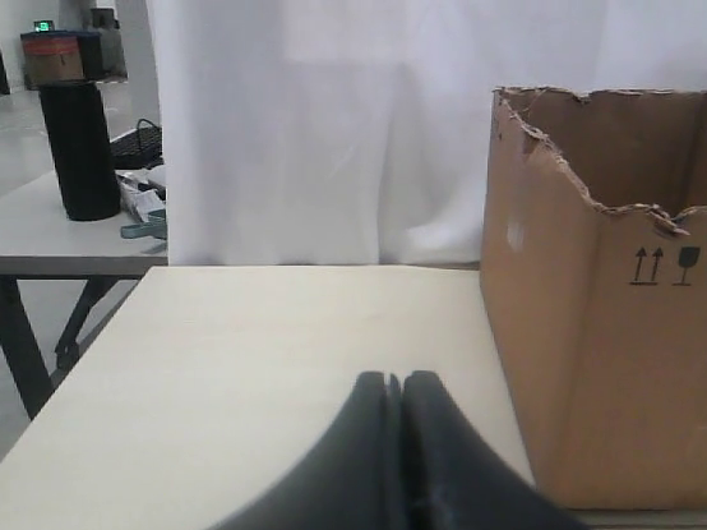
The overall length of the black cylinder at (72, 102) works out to 200 mm.
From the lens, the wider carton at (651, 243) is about 283 mm away.
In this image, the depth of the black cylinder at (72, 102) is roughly 906 mm.
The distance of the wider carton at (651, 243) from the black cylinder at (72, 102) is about 887 mm.
